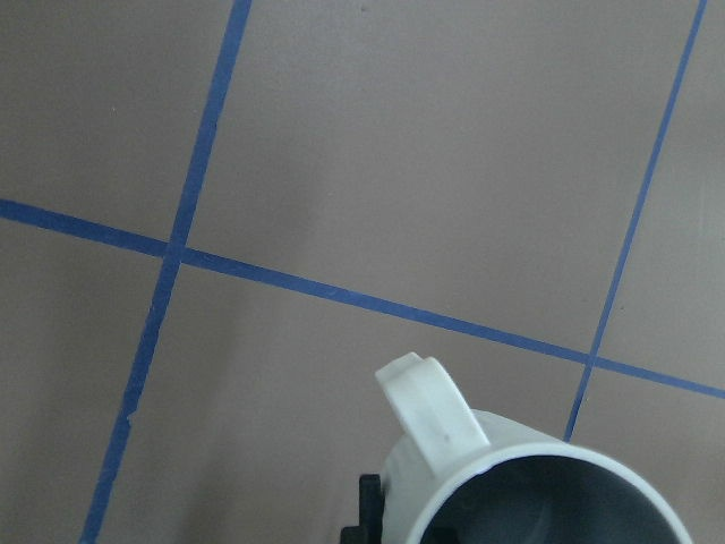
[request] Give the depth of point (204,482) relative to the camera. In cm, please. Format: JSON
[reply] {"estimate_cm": 34.2}
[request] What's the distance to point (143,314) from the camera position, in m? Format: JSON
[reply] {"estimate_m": 0.310}
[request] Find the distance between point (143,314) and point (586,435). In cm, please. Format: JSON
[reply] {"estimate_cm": 42.3}
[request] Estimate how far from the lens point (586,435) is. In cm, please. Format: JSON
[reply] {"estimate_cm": 51.3}
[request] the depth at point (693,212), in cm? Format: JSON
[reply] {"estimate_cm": 53.8}
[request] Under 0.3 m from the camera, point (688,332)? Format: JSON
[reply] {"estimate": false}
